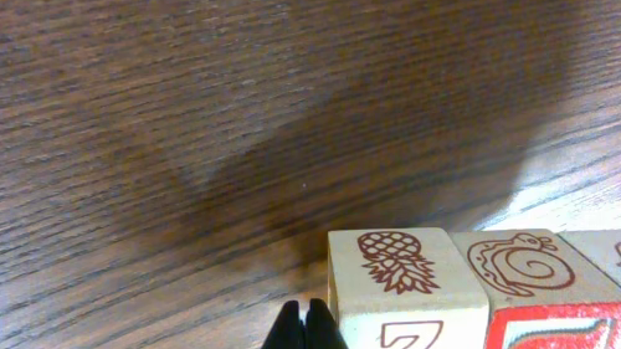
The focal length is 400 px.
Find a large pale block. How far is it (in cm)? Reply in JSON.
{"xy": [409, 297], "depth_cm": 8.2}
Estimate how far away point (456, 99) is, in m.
0.111
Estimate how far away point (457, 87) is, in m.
0.110
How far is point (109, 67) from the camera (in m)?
0.074
